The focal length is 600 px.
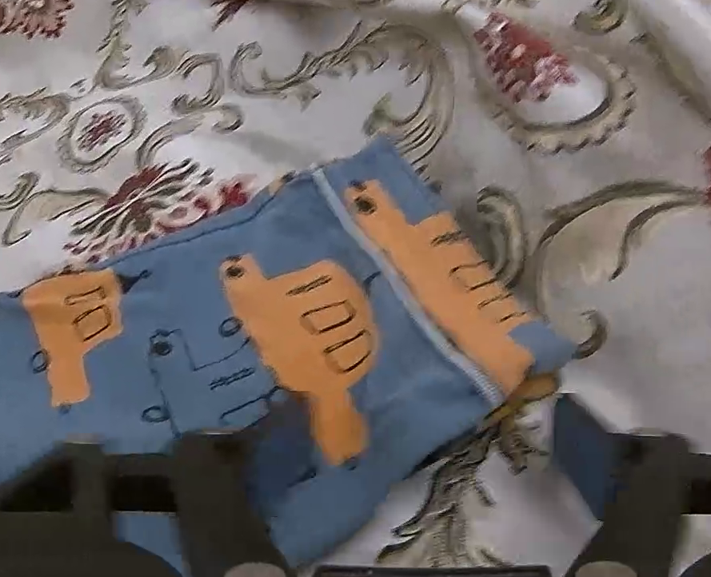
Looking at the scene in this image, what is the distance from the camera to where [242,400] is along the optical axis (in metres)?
0.208

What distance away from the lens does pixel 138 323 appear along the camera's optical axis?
24.0 cm

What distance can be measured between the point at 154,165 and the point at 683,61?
0.278m

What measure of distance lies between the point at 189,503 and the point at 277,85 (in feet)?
1.058

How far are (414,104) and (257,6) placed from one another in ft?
0.642

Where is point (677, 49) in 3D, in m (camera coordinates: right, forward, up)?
(0.113, 0.180, 0.086)

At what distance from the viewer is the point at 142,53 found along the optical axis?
0.451 m

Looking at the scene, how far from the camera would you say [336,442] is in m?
0.179

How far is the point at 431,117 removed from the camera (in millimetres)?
266

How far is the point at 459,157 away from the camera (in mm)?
249

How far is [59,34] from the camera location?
0.469m

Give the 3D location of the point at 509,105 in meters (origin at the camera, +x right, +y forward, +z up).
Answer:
(0.059, 0.219, 0.071)

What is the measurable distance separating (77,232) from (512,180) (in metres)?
0.224

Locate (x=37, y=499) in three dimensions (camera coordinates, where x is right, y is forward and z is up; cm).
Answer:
(-4.8, 7.7, -3.1)

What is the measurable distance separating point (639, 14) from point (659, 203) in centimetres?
7.9

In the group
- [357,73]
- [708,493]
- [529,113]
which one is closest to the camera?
[708,493]

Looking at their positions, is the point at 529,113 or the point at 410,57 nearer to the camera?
the point at 529,113

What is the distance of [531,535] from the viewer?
154mm

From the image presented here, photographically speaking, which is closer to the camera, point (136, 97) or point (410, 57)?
point (410, 57)

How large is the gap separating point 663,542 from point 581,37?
0.729 ft

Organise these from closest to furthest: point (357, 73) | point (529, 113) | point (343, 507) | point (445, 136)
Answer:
1. point (343, 507)
2. point (529, 113)
3. point (445, 136)
4. point (357, 73)

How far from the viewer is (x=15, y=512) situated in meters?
0.065

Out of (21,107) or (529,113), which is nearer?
(529,113)
